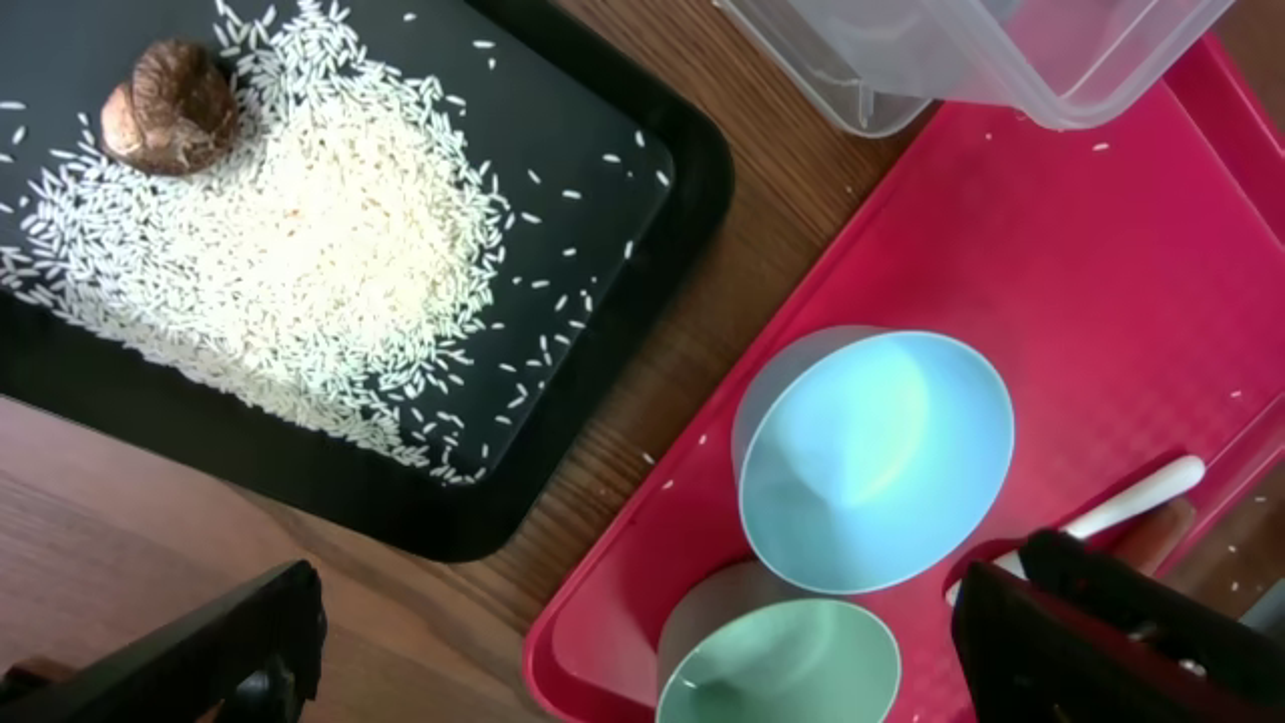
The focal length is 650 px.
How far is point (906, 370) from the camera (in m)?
0.30
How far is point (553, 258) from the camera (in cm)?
25.2
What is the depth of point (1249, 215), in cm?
31.1
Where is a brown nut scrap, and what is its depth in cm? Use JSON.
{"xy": [171, 111], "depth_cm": 18.4}
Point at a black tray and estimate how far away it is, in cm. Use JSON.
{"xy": [601, 121], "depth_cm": 23.8}
